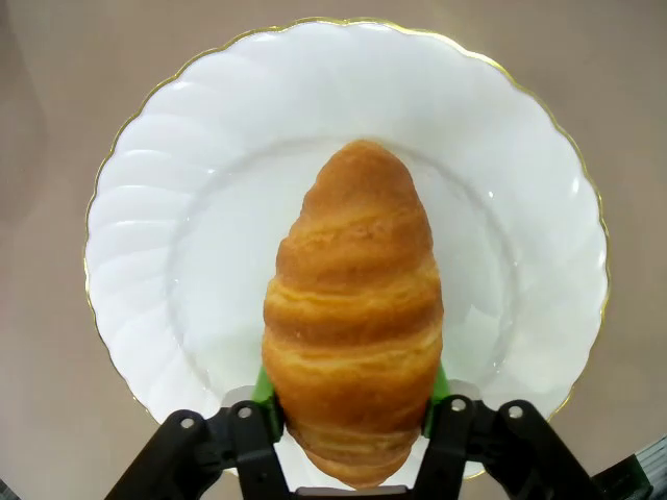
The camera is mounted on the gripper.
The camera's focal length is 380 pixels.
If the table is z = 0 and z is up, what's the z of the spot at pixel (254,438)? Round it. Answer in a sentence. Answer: It's 7 centimetres up.
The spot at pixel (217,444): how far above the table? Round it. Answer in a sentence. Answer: It's 7 centimetres up.
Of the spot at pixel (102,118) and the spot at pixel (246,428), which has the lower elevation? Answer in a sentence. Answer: It's the spot at pixel (102,118).
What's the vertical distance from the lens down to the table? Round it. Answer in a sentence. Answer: The camera is at 13 centimetres.
